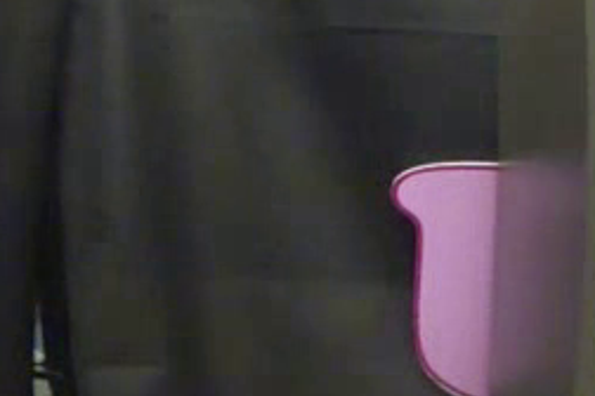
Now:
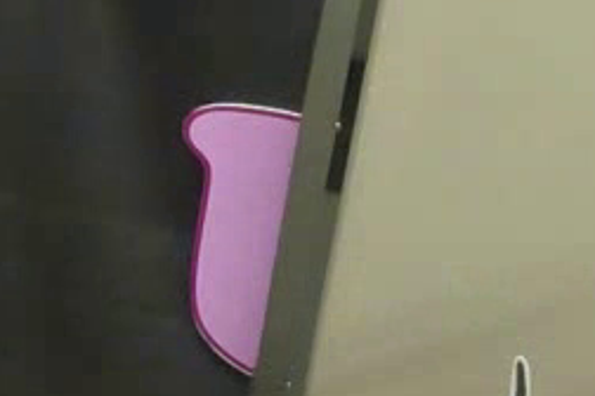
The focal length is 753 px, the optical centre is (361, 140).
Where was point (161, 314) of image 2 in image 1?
[392, 366]
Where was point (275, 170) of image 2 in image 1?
[480, 219]
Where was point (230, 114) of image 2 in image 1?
[432, 174]
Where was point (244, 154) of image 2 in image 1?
[449, 208]
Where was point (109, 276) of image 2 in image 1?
[342, 338]
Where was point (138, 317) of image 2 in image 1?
[370, 372]
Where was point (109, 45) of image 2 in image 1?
[310, 129]
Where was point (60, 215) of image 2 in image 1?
[288, 289]
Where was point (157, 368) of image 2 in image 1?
out of view
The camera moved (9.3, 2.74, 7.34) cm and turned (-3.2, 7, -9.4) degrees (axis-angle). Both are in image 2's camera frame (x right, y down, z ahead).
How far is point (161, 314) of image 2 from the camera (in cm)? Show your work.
Same point in image 1: (392, 366)
Lens distortion: too large to triangulate
Depth by eye ~ 68.8 cm
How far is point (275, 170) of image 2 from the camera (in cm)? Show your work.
Same point in image 1: (480, 219)
Lens distortion: too large to triangulate
Depth by eye ~ 67.2 cm
